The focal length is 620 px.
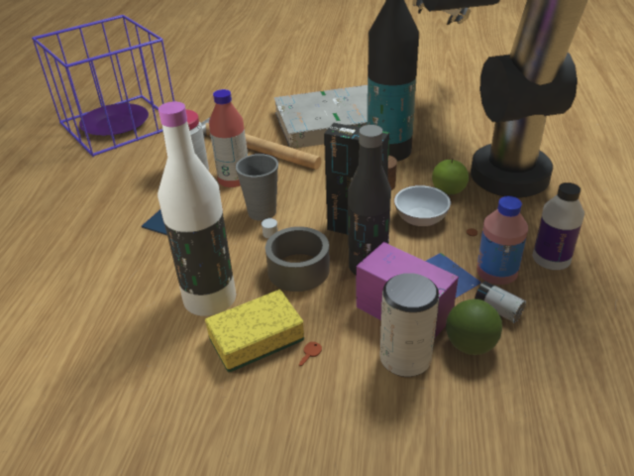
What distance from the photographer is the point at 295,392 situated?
30.04 inches

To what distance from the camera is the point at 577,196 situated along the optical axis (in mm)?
854

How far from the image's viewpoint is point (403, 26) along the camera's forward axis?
102.3 cm

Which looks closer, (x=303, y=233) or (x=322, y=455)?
(x=322, y=455)

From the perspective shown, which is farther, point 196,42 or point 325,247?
point 196,42

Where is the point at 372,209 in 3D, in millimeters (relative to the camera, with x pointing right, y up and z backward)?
(76, 38, -840)

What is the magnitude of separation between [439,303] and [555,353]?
0.167m

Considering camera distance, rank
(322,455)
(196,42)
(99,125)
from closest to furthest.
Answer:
(322,455) < (99,125) < (196,42)

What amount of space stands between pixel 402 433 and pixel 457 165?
50.6 cm

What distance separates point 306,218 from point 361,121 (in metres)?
0.291

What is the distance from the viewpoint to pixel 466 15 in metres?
1.233

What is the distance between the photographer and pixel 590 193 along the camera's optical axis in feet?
3.500

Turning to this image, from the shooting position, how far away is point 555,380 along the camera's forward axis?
761mm

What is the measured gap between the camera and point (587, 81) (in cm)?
141.2

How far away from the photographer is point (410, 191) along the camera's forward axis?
1.044 metres

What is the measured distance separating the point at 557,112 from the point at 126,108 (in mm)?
887

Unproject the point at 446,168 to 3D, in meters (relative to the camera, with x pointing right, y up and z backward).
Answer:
(0.220, 0.119, -1.047)
